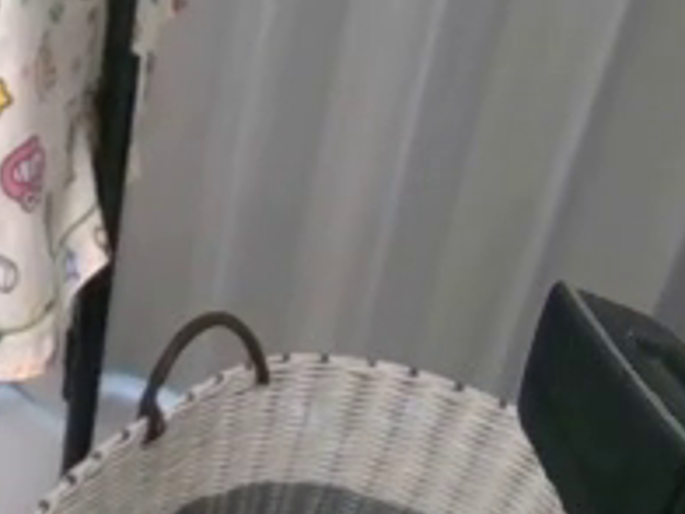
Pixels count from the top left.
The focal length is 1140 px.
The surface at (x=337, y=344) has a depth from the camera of 68.5 in.
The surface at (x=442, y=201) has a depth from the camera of 64.7 in.
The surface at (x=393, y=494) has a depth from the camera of 43.5 in.
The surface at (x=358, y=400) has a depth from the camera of 42.1 in.
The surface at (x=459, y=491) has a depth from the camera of 42.8 in.
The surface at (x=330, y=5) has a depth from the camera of 57.8 in.
